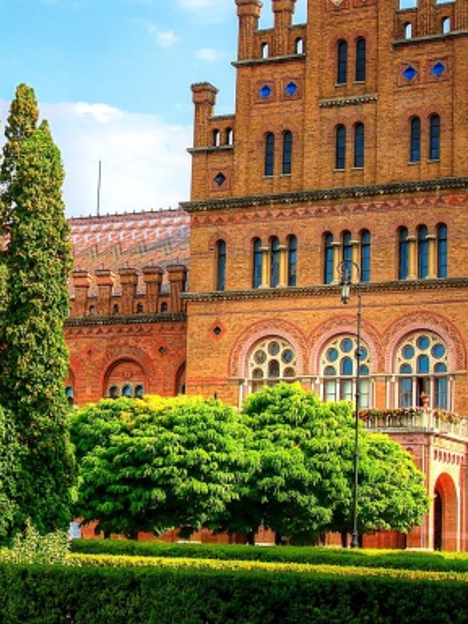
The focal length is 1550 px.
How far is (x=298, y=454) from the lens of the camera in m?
44.9

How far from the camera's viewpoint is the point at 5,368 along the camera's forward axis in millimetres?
34252

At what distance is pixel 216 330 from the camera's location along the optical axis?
56.4m

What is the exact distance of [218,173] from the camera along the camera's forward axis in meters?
57.0

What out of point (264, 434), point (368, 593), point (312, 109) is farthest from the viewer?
point (312, 109)

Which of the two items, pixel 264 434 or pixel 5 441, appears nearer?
pixel 5 441

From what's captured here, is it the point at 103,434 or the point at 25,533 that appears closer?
the point at 25,533

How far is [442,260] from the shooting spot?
5237 centimetres

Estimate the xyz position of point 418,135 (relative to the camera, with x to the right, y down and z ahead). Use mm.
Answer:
(6364, -6083, 53008)

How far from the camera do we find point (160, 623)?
72.2 ft

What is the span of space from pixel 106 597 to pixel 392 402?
3118 centimetres

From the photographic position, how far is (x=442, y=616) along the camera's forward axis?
22.2 metres

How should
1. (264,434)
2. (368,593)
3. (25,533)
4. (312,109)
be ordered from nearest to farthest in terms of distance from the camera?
(368,593)
(25,533)
(264,434)
(312,109)

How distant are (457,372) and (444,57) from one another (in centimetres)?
1085

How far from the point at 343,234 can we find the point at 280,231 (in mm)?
2486

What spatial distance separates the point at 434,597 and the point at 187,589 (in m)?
3.54

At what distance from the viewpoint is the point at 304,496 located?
147ft

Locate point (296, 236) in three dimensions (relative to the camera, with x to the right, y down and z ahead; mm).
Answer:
(2225, -2688, 54923)

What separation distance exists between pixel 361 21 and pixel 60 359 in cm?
2402

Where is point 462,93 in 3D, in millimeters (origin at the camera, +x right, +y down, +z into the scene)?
(7767, -7435, 52151)

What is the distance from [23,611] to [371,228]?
32.5m

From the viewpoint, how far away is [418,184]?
52361 mm

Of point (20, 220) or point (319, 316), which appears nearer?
point (20, 220)
